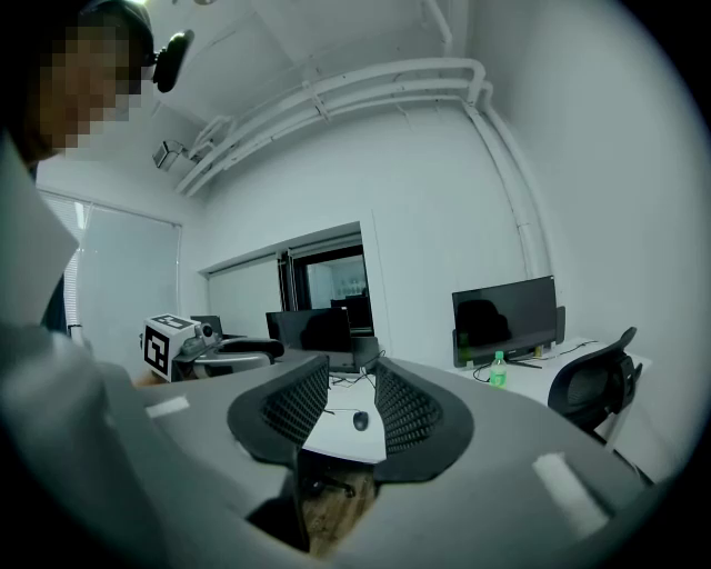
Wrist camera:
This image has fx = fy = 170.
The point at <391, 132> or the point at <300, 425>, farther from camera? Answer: The point at <391, 132>
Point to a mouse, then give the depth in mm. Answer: <359, 420>, 553 mm
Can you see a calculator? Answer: No
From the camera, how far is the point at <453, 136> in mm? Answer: Approx. 995 mm
